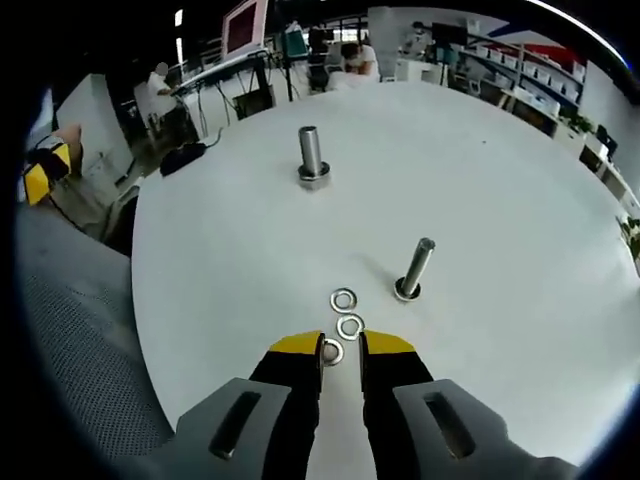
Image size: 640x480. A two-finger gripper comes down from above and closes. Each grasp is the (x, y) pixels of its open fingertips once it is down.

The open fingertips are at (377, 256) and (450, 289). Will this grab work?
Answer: Yes

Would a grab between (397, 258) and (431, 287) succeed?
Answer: Yes

